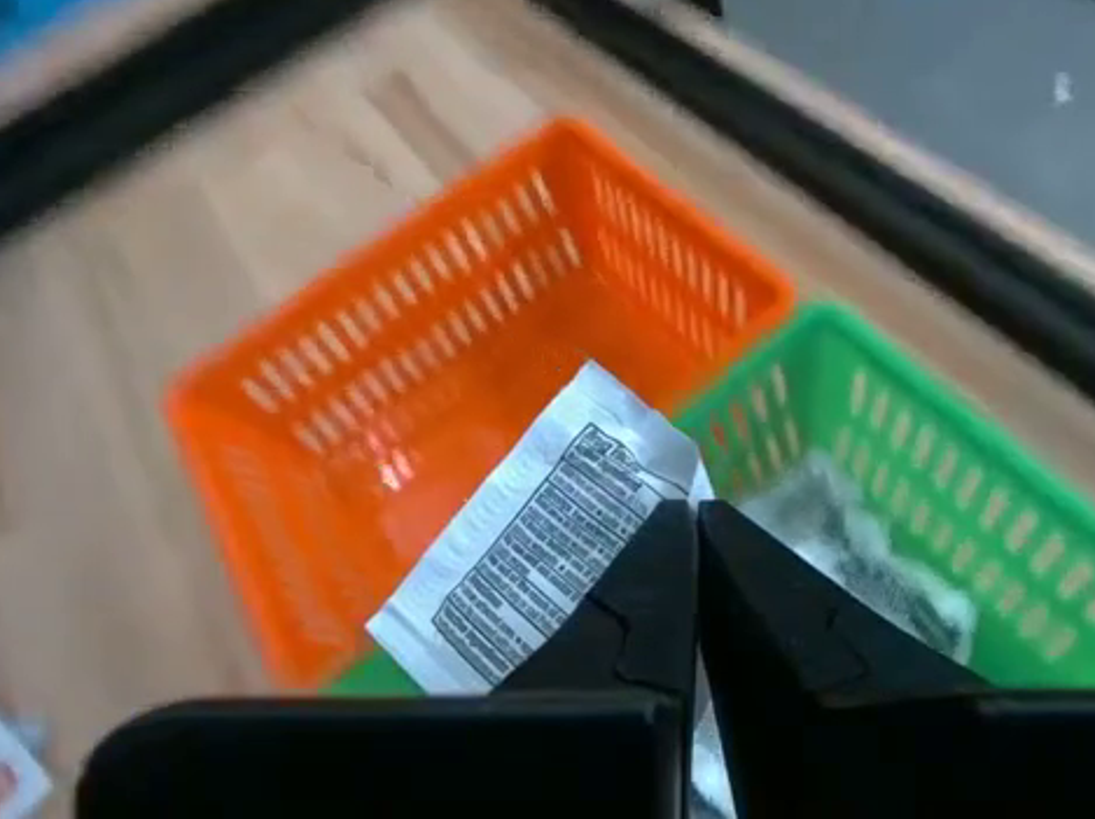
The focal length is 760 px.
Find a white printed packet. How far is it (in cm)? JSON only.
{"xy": [535, 540], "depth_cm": 11.1}
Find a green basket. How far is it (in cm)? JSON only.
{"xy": [967, 528], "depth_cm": 18.2}
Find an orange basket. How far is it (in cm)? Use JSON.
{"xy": [454, 351], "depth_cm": 26.8}
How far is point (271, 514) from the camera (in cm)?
20.8
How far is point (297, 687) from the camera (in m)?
0.162
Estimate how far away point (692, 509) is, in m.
0.102
